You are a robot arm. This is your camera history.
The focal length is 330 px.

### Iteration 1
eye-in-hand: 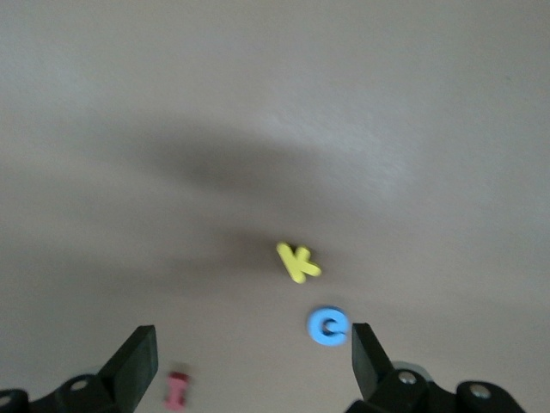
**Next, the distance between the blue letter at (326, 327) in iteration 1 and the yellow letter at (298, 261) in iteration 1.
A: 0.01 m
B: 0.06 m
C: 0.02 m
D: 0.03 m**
B


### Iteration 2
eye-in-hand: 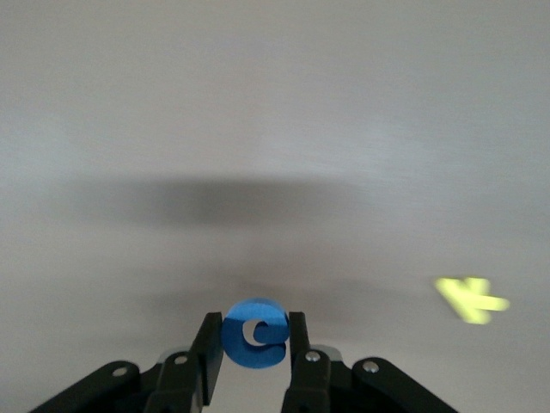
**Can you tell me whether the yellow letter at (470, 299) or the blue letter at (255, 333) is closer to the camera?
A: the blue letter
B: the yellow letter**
A


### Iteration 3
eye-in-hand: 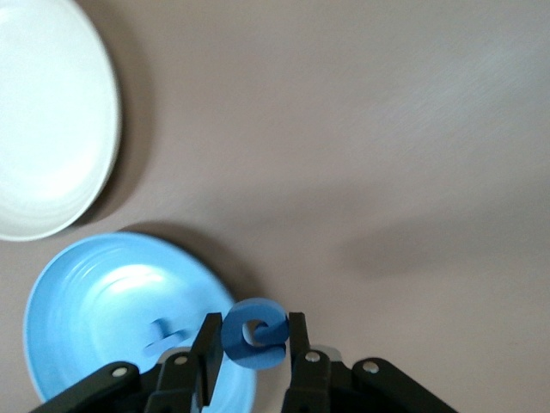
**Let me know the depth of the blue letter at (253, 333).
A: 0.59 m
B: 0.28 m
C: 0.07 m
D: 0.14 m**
D

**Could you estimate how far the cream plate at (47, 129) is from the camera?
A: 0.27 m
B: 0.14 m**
A

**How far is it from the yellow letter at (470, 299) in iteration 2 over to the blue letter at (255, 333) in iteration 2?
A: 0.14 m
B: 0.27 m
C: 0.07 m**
A

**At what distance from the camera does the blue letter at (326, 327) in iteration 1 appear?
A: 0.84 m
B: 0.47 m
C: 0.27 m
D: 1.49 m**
C

